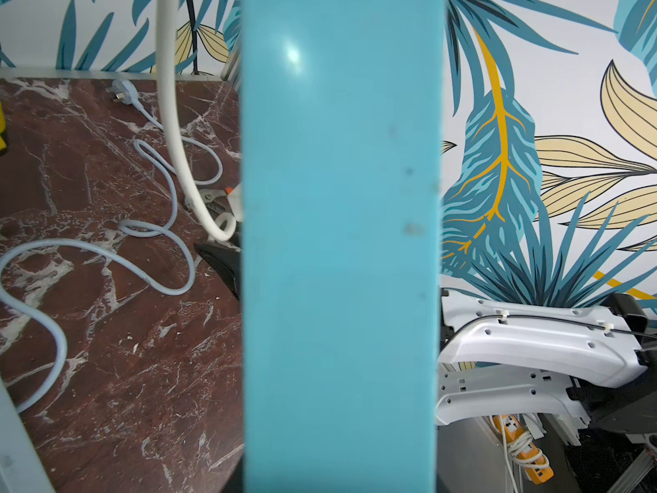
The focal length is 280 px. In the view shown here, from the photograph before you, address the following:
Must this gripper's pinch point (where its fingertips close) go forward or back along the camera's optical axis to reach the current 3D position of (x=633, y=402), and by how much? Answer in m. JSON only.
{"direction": "forward", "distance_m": 0.171}

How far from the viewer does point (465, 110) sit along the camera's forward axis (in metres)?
0.535

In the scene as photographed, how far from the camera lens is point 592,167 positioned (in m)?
0.480

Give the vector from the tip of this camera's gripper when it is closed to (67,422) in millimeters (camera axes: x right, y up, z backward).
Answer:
(-275, -122, -198)

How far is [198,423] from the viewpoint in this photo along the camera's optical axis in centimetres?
36.4

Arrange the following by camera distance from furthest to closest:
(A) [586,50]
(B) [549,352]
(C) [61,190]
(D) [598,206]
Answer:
(D) [598,206]
(A) [586,50]
(C) [61,190]
(B) [549,352]

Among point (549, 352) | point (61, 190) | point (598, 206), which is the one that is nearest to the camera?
point (549, 352)

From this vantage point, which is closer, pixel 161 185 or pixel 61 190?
pixel 61 190

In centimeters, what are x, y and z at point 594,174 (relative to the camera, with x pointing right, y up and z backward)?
(47.5, 12.1, -48.2)

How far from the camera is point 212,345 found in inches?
16.40

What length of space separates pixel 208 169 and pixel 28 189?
0.255 meters

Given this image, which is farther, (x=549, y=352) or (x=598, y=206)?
(x=598, y=206)

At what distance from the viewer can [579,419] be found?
0.323 m

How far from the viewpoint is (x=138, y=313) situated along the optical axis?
0.374 m

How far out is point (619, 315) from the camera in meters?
0.291

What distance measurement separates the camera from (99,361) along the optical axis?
32.9cm

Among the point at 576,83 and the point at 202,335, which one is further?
the point at 576,83

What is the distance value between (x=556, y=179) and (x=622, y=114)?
120 millimetres

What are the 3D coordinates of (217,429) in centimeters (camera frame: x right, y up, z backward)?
(-14.9, -23.1, -37.4)

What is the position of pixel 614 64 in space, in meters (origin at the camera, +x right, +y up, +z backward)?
(0.445, 0.264, -0.418)

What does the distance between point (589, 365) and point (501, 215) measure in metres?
0.366

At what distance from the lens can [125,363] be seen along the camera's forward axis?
34.3 centimetres

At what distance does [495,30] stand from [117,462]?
78.7 cm

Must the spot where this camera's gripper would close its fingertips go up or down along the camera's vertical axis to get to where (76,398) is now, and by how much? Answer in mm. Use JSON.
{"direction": "down", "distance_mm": 105}

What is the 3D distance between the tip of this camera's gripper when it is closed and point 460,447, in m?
0.780

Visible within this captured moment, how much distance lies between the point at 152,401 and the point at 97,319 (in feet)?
0.380

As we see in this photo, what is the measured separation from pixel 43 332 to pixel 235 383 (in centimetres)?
23.0
